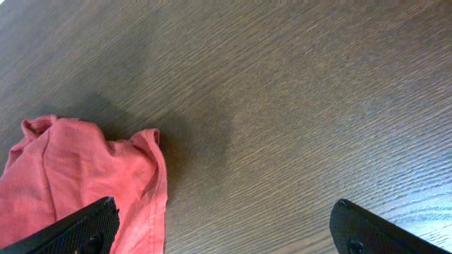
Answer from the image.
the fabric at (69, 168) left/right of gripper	Left
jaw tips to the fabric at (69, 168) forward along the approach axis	104 millimetres
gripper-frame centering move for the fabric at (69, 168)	Left 145 millimetres / down 53 millimetres
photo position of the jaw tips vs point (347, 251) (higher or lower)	Higher
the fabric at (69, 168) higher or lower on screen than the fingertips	Higher
